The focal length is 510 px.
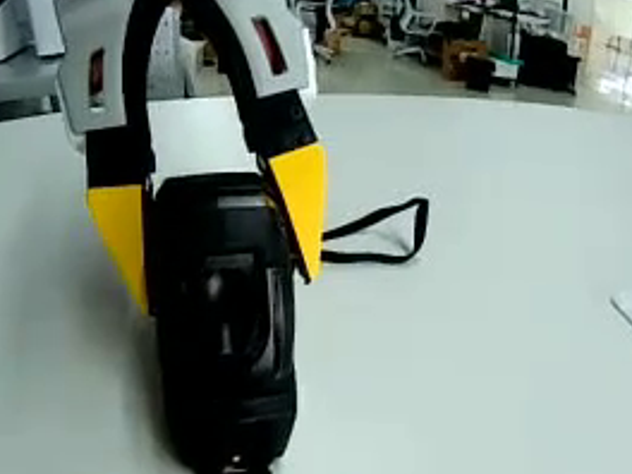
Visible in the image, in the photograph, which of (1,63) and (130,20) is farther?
(1,63)

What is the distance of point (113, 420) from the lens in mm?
173

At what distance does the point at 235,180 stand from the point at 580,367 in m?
0.186

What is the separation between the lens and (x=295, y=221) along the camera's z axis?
176 millimetres

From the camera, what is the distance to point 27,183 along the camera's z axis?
36.1 centimetres

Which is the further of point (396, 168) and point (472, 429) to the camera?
point (396, 168)

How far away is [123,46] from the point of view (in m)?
0.169

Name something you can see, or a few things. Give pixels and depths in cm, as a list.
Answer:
- tape measure (223, 317): 13.9 cm

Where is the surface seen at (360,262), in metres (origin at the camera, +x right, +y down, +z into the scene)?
(0.025, 0.014, 0.286)

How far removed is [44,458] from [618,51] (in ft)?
21.383

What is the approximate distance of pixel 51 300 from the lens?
234mm

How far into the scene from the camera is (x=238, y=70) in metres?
0.178

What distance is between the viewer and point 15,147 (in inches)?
17.07

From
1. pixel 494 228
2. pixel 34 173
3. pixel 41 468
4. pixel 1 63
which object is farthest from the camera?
pixel 1 63

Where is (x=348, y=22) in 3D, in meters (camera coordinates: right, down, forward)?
(0.432, -2.401, 5.354)

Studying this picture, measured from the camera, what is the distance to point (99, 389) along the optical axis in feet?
0.612

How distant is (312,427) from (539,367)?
0.115 metres

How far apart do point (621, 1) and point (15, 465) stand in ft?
22.217
